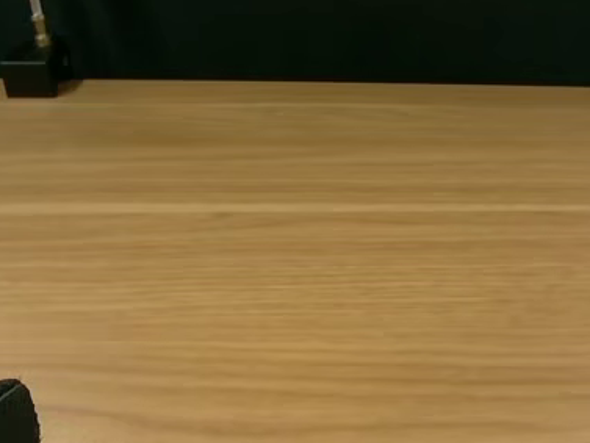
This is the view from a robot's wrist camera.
(1) how much deeper in the frame is the surface at (24, 14) than the surface at (232, 149)
No need to be exact. Spell it out.
Solution: seventeen centimetres
(2) Work out how far the surface at (53, 138) is from the surface at (232, 149). No need to be exact. Spell it out.
Solution: fifteen centimetres
(3) What's the straight distance from the surface at (404, 19) over to the surface at (24, 14)? No need to be exact. Spell it out.
Solution: forty-two centimetres
(4) What's the z-distance of the surface at (474, 334) from the camera? No need to be exact. Spell it out.
Solution: thirty-two centimetres
(5) What depth does the camera see the surface at (431, 63) at? No need to be exact. Spell it out.
Solution: seventy-one centimetres
(6) Which sits in front relative to the camera, the surface at (424, 399) or the surface at (53, 138)?
Solution: the surface at (424, 399)
